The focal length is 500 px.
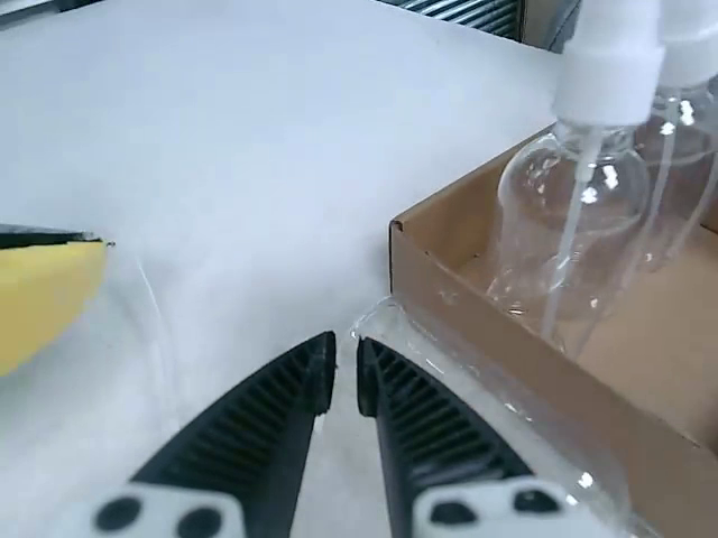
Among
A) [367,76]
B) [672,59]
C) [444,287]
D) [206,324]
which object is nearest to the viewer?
[672,59]

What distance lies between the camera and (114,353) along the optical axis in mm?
220

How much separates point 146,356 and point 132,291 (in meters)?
0.04

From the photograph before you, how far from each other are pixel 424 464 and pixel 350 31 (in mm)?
412

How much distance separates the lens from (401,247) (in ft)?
0.63

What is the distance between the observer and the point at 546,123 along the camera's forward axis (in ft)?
1.09

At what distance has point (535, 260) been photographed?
0.16 meters

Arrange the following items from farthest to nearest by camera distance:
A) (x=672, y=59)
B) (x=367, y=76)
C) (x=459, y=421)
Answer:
(x=367, y=76) → (x=672, y=59) → (x=459, y=421)

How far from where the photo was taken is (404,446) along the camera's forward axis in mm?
93

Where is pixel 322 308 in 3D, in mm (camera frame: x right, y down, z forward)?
(-22, 18, 234)

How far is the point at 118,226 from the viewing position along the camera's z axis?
271 mm

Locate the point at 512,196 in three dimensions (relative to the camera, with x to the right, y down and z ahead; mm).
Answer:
(42, -22, 151)

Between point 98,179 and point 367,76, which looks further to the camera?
point 367,76

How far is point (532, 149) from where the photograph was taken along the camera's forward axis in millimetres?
148

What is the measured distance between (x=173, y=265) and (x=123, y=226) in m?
0.04

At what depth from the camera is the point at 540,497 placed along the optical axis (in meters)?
0.08

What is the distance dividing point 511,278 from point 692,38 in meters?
0.08

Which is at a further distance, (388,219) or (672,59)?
(388,219)

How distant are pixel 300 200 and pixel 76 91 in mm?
213

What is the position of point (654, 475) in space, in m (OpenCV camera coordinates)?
(0.083, 0.061, 0.149)

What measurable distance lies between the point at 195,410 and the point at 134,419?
0.02 meters

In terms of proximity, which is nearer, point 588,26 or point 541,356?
point 588,26

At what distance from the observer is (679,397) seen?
197 mm
